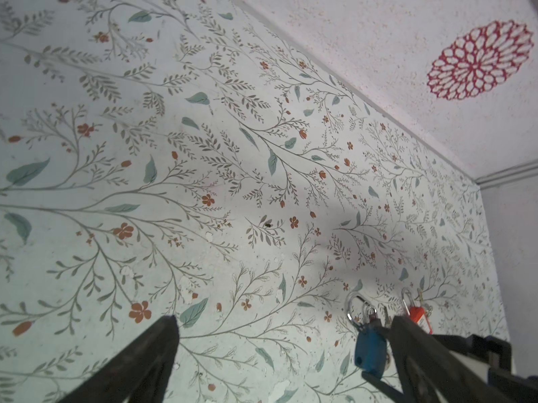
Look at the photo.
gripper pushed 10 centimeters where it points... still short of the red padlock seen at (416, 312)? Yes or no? Yes.
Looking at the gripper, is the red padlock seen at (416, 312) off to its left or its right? Right.
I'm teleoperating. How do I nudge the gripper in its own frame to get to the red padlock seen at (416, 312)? Right 24.2 centimeters, then down 26.5 centimeters, then forward 21.3 centimeters.
